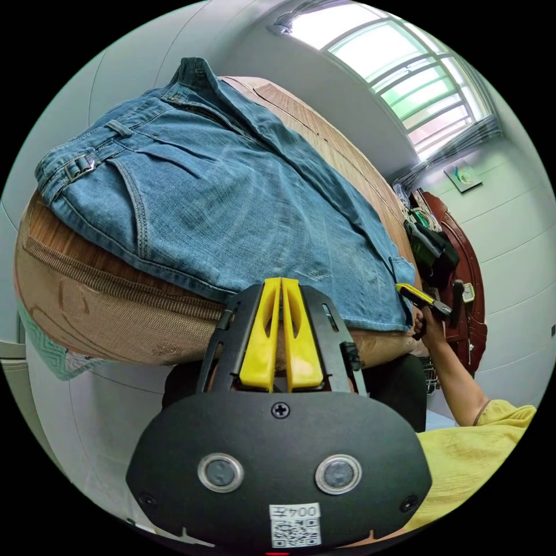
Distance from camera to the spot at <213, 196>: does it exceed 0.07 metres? yes
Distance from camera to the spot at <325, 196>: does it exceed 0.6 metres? no
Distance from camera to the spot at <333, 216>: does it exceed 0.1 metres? yes
